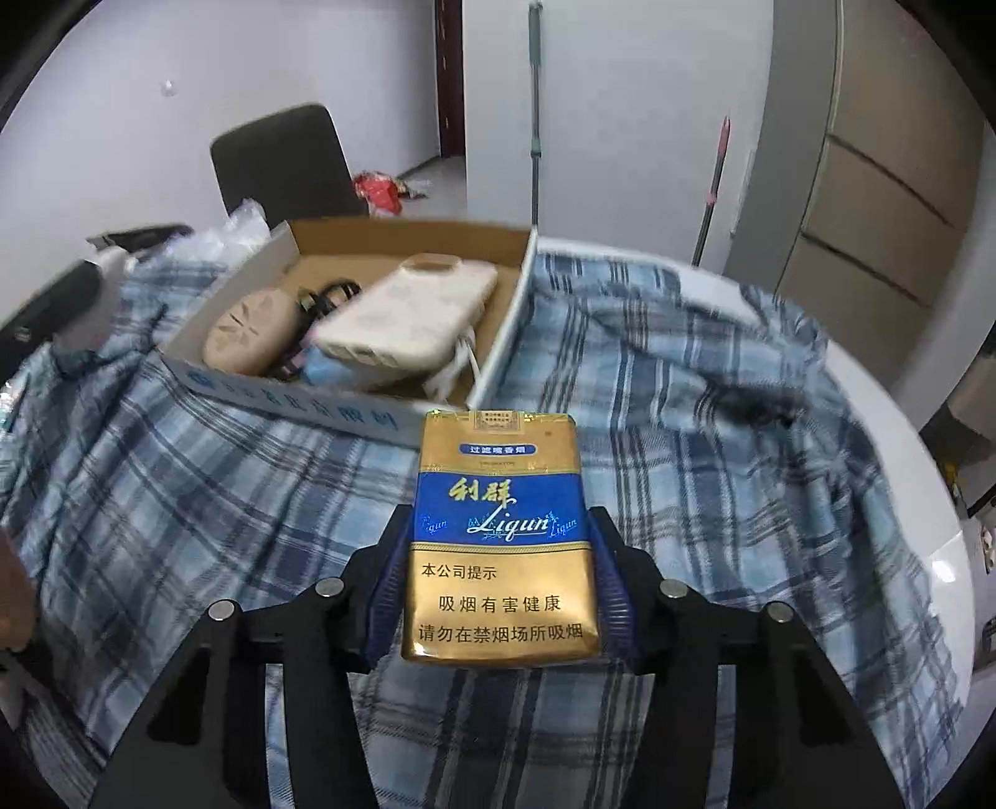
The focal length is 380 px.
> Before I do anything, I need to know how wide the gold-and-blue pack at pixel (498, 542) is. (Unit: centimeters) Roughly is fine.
Approximately 5 centimeters
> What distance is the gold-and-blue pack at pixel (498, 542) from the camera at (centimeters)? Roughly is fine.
Approximately 10 centimeters
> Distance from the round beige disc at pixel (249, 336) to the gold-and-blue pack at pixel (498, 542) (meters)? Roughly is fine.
Approximately 0.22 meters
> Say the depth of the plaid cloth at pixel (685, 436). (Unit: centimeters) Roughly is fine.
Approximately 20 centimeters
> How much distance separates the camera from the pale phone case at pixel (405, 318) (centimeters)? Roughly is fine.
Approximately 20 centimeters
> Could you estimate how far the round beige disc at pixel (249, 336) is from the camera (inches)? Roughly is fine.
Approximately 8 inches
